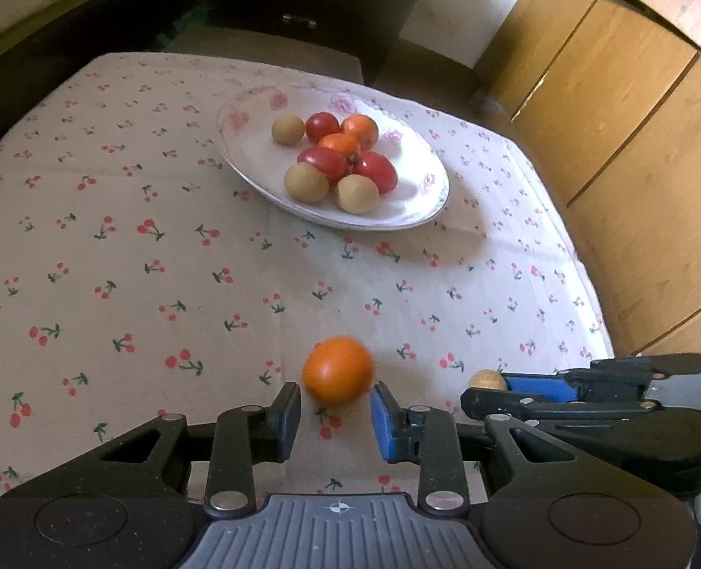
Which is nearer in depth, the orange at [338, 370] or the white flowered plate at [409, 208]? Reply in plain English. The orange is in front.
Estimate the distance from the camera to the spot at pixel [65, 96]. Reply in plain English. The spot at pixel [65, 96] sits about 23.7 cm away.
Which object, the spot at pixel [81, 277] or the spot at pixel [428, 332], has more distance to the camera? Reply in plain English. The spot at pixel [428, 332], I'd say.
Compare the depth of the spot at pixel [184, 147] and the spot at pixel [493, 178]; which is closer to the camera? Reply in plain English. Closer: the spot at pixel [184, 147]
Does the camera see the spot at pixel [169, 23] at a greater distance than the spot at pixel [424, 395]? Yes.
Can you measure the orange at [338, 370] to the white flowered plate at [409, 208]? Reply in plain English. Around 15.7 cm.
Estimate, in the real 3D scene, the distance from the spot at pixel [81, 277] to the spot at pixel [184, 147]. Reply in plain English. I get 13.5 cm.
